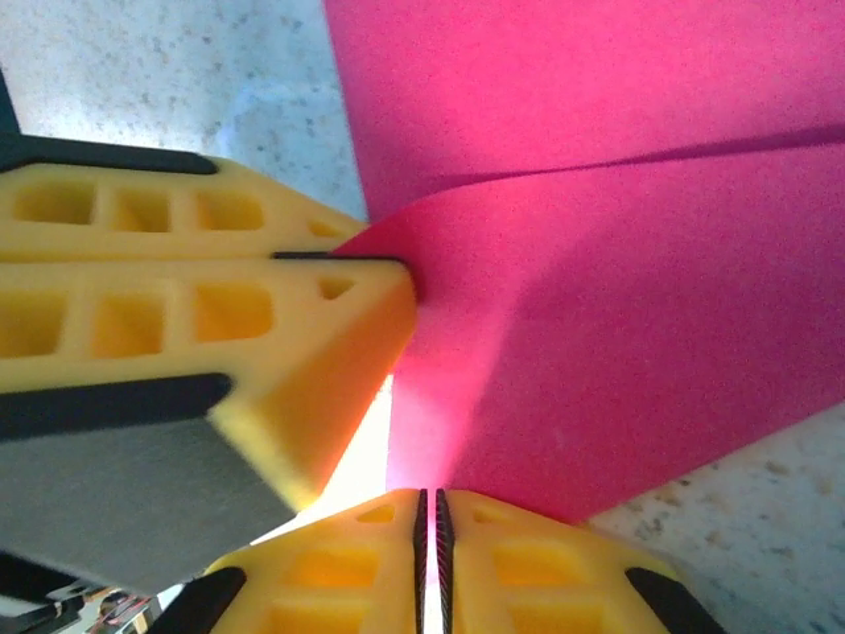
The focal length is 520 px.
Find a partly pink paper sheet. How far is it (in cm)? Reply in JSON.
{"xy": [629, 322], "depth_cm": 6.1}
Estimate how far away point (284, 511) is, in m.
0.079
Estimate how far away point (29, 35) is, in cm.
29.6
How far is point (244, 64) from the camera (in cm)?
11.8
